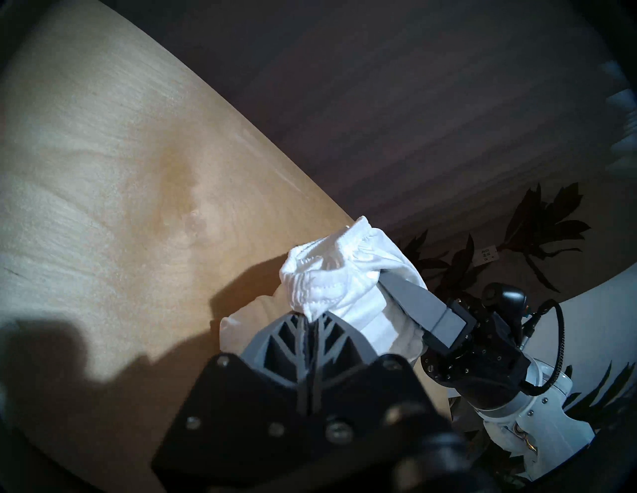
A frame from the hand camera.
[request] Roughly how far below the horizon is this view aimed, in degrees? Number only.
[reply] 28
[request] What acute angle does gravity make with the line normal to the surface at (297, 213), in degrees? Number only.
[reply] 0
